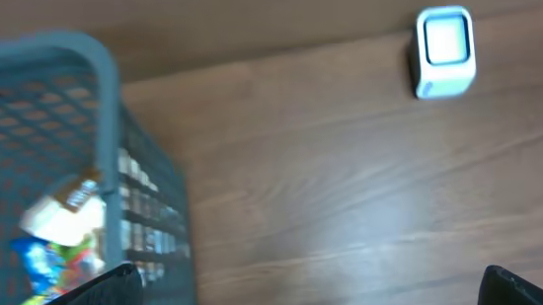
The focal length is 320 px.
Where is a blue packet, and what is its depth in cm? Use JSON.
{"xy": [43, 263], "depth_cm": 44.0}
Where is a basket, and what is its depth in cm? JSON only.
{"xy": [63, 127], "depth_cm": 41.4}
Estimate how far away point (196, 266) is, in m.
0.504
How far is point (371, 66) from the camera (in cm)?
59.9
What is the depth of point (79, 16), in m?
0.487
